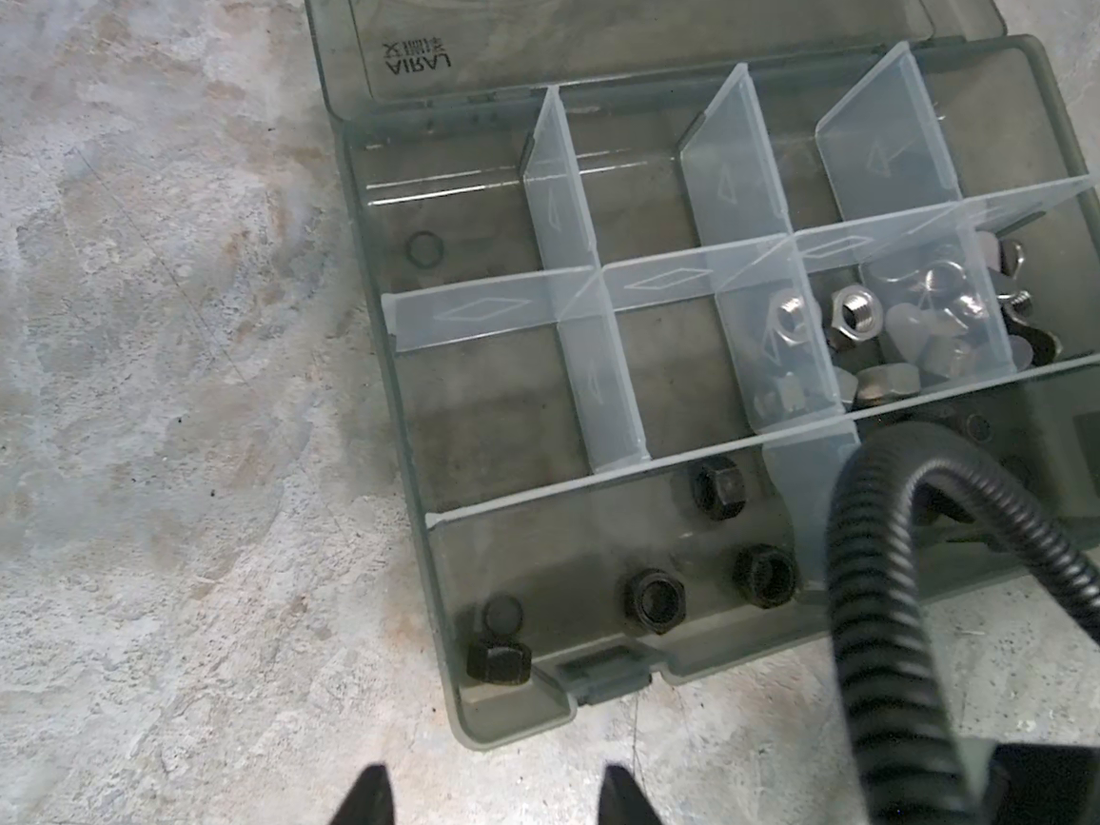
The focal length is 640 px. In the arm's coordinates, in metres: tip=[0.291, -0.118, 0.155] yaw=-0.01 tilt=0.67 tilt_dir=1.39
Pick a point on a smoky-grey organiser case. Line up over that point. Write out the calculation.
Smoky-grey organiser case: pixel (456, 692)
Spot straight below the gripper: (442, 680)
Gap right in the image ~ 0.004 m
Gap up in the image ~ -0.003 m
Image right, in the arm's axes = (cos(yaw), sin(yaw)) = (cos(-0.01), sin(-0.01)) = (1.000, -0.010)
Image up, in the arm's axes = (-sin(yaw), cos(yaw)) = (0.010, 1.000)
Move = gap right * image right + gap up * image up = 0.004 * (1.000, -0.010) + (-0.003) * (0.010, 1.000) = (0.004, -0.003) m
Target = tip + move = (0.291, -0.118) + (0.004, -0.003) = (0.295, -0.121) m
Distance to move = sqrt(0.004**2 + (-0.003)**2) = 0.005 m
Lined up to begin with (within 0.02 m)? 0.005 < 0.02, so yes
